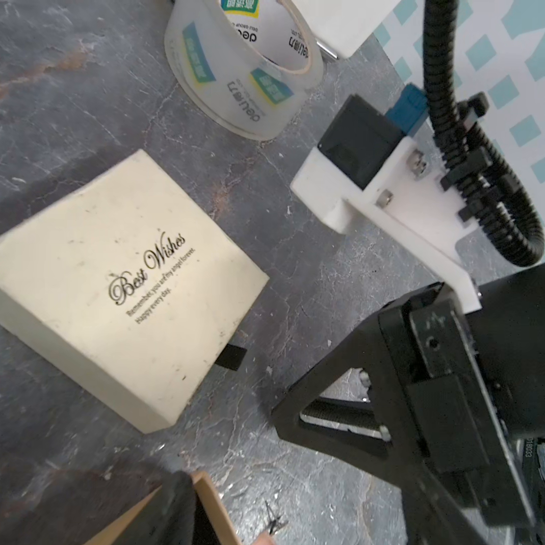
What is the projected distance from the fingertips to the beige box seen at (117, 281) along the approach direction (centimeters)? approx. 5.2 centimeters
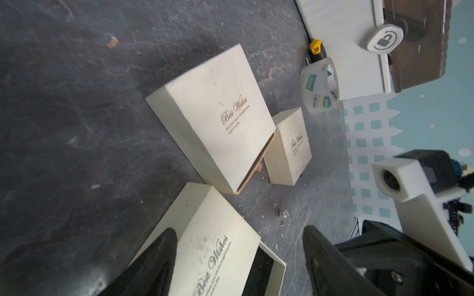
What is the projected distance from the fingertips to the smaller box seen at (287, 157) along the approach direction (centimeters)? approx. 11.4 centimeters
